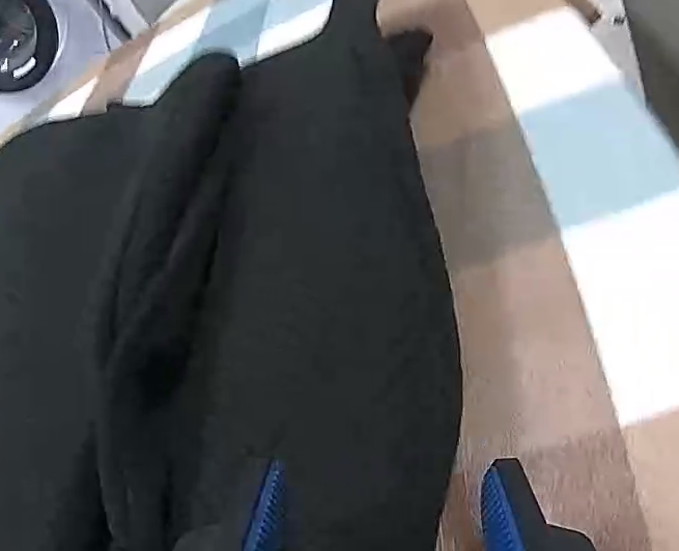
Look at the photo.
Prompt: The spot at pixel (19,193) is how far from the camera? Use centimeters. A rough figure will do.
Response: 35 centimeters, roughly.

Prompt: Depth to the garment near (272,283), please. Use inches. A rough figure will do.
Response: Around 9 inches.

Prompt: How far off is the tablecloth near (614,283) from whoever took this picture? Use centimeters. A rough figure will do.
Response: About 18 centimeters.

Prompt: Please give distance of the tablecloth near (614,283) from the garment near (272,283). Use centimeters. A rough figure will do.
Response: Around 12 centimeters, point to point.

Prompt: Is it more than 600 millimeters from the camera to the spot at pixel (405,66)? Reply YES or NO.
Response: NO

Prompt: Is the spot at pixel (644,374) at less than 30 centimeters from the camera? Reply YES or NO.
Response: YES

